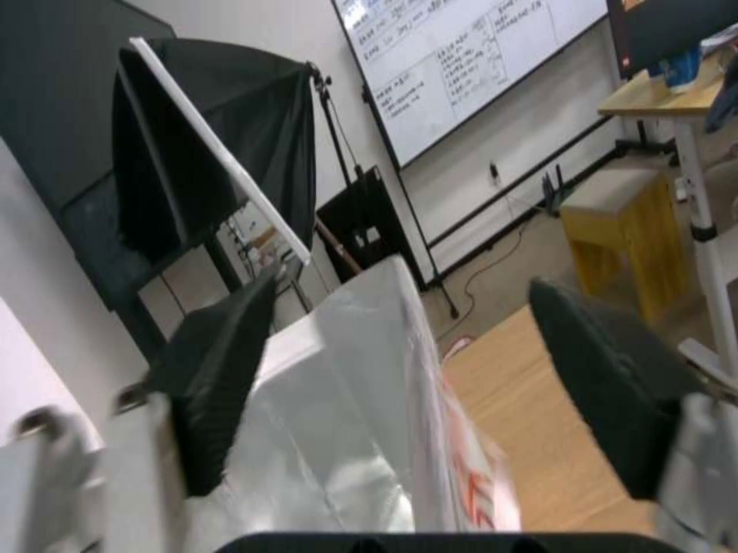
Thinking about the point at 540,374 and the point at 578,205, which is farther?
the point at 578,205

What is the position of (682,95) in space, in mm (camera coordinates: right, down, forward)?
(733, -333, 881)

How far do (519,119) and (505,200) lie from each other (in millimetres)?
443

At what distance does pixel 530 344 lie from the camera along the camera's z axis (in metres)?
0.614

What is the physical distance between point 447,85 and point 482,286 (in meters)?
0.999

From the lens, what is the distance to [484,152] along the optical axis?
8.889ft

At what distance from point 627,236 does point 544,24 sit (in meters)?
1.335

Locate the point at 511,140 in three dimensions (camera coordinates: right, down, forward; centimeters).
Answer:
(100.0, -76.5, 270.2)

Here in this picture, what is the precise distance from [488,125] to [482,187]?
330mm

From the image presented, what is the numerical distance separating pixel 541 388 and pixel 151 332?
2.801 feet

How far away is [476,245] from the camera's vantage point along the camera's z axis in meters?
2.863

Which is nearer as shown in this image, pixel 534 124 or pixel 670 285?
pixel 670 285

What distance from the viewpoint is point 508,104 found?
264.2cm

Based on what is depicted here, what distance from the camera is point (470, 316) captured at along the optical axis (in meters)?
2.291

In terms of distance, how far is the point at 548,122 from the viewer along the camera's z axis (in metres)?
2.690

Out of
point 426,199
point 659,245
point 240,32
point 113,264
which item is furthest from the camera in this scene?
point 426,199

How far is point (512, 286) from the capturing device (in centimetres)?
227.6

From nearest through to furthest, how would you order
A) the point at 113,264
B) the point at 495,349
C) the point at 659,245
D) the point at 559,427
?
the point at 559,427
the point at 495,349
the point at 113,264
the point at 659,245

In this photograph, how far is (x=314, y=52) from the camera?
2337mm

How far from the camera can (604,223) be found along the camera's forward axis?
1565 mm

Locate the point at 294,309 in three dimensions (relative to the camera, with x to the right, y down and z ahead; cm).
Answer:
(-39.9, 10.7, 186.3)

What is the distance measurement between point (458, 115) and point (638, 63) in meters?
1.544

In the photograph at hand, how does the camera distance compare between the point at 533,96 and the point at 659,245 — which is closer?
the point at 659,245
